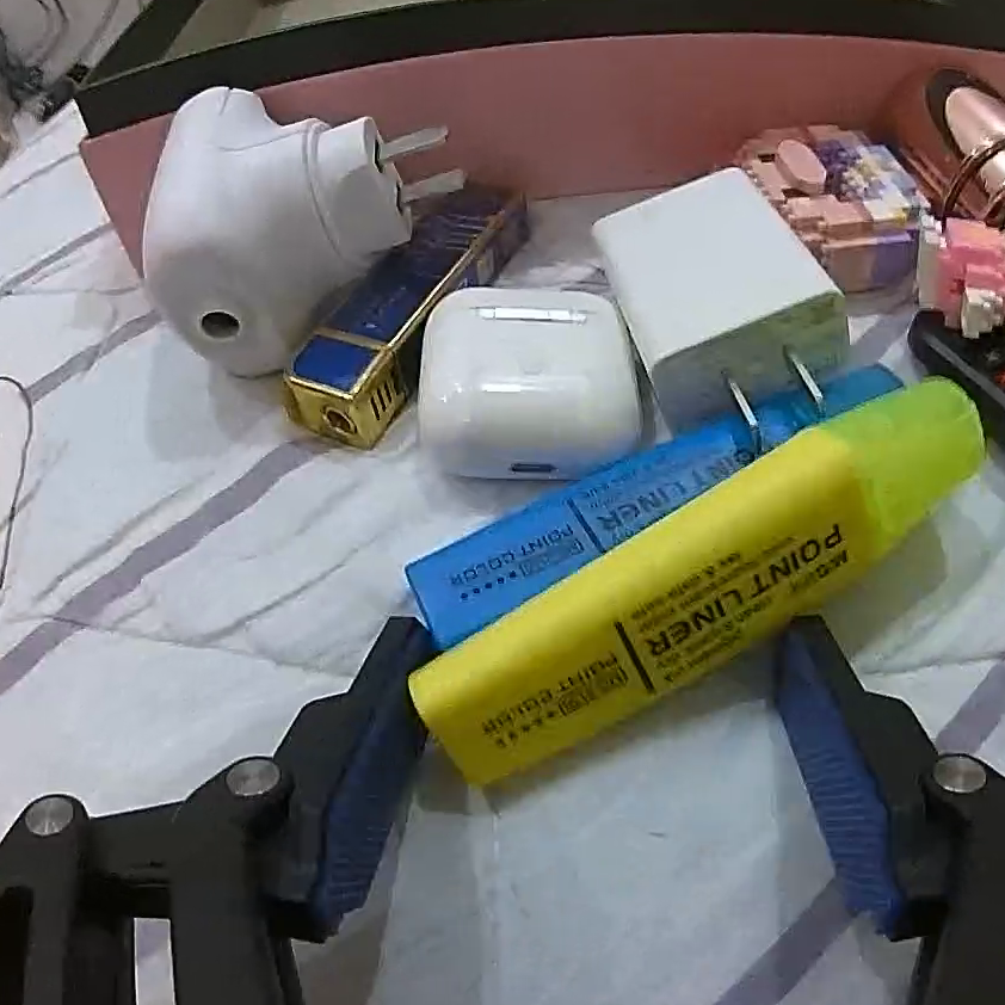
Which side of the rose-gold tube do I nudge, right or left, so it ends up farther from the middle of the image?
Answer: left
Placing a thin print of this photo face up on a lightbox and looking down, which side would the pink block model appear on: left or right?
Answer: right
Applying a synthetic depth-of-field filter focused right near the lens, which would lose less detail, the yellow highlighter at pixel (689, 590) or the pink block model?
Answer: the yellow highlighter
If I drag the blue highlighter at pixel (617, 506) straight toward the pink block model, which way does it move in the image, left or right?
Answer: right
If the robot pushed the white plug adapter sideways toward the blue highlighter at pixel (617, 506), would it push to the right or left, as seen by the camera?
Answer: right
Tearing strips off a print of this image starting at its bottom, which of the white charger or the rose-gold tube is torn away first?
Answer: the white charger
